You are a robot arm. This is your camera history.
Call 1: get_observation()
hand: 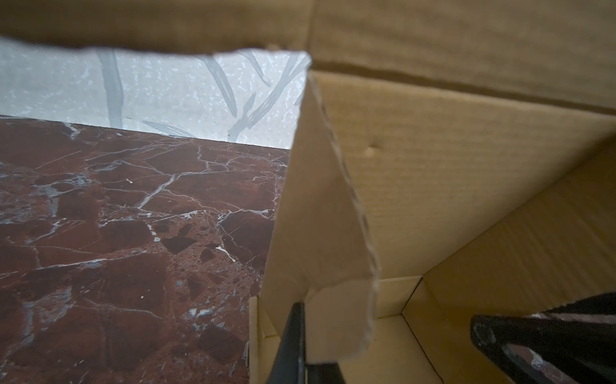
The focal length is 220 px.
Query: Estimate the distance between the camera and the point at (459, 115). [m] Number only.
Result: 0.066
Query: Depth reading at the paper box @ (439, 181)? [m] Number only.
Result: 0.090
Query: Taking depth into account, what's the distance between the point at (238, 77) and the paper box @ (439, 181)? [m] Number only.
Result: 0.459
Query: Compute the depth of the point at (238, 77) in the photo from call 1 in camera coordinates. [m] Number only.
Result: 0.450
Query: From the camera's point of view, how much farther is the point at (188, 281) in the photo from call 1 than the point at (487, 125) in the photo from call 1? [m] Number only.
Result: 0.136
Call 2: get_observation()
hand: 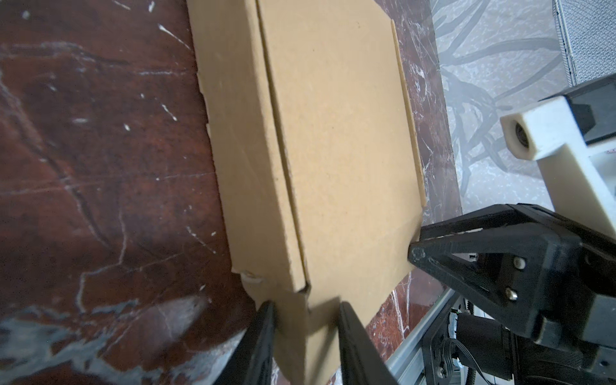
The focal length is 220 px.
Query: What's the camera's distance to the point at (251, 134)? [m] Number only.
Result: 0.087
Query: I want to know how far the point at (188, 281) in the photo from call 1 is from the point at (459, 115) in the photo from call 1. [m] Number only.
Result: 0.230
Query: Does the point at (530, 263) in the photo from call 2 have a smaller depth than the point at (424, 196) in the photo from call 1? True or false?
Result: false
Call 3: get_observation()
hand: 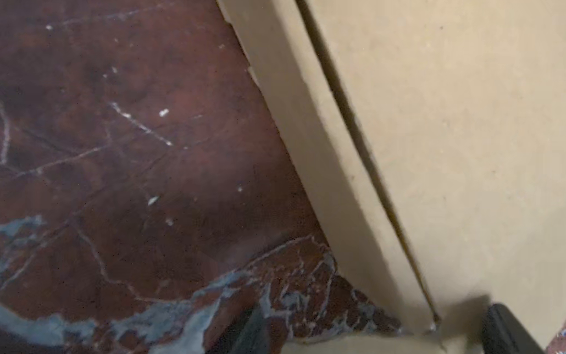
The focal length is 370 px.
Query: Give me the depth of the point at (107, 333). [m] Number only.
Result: 0.117
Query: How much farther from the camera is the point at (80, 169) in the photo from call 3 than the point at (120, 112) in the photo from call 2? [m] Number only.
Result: 0.026
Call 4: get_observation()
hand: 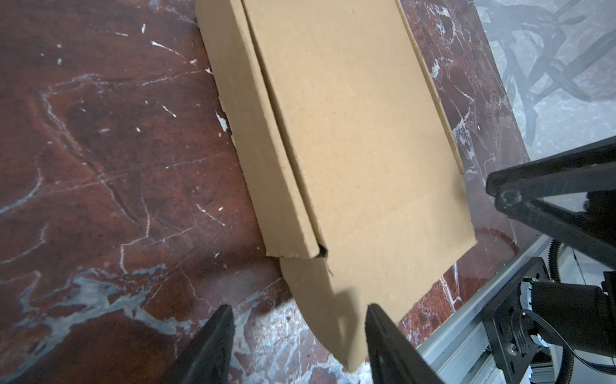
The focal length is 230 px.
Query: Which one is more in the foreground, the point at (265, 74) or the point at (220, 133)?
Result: point at (265, 74)
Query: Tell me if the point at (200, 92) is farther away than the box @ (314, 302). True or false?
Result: true
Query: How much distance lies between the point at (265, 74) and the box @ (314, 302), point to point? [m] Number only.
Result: 0.103
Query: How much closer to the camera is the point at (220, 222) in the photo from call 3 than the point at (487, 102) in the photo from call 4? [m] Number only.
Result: 0.290
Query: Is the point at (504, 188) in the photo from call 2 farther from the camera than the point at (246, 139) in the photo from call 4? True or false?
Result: true
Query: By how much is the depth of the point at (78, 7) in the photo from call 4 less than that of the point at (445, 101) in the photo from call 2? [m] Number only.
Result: 0.501
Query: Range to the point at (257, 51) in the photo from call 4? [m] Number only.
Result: 0.106
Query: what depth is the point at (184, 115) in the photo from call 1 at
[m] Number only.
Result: 0.447
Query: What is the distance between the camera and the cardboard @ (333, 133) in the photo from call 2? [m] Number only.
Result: 0.108
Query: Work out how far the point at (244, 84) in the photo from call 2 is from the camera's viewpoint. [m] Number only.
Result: 0.086
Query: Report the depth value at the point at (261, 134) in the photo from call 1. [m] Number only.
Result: 0.522
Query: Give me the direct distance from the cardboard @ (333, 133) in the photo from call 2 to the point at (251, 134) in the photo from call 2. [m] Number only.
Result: 0.042
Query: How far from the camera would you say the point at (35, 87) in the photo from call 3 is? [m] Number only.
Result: 0.111
